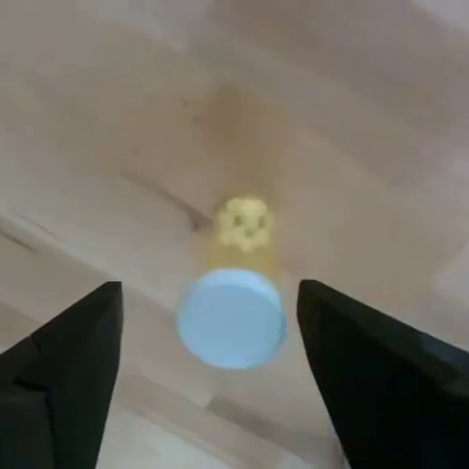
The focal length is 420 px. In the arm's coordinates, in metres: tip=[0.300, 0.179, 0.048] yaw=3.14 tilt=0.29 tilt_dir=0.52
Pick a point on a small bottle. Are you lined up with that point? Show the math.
Small bottle: pixel (231, 317)
Going straight down, the gripper lands at: (219, 302)
Gap right in the image ~ 0.005 m
Gap up in the image ~ 0.008 m, after correcting for the viewing angle (in raw pixels, the point is below the landing spot)
Image right, in the arm's axes = (cos(yaw), sin(yaw)) = (cos(3.14), sin(3.14)) = (-1.000, 0.002)
Image up, in the arm's axes = (-sin(yaw), cos(yaw)) = (-0.002, -1.000)
Move = gap right * image right + gap up * image up = 0.005 * (-1.000, 0.002) + 0.008 * (-0.002, -1.000) = (-0.005, -0.008) m
Target = tip + move = (0.300, 0.179) + (-0.005, -0.008) = (0.295, 0.171) m
Length of the move = sqrt((-0.005)**2 + (-0.008)**2) = 0.009 m
Lined up (within 0.02 m)? 0.009 < 0.02, so yes
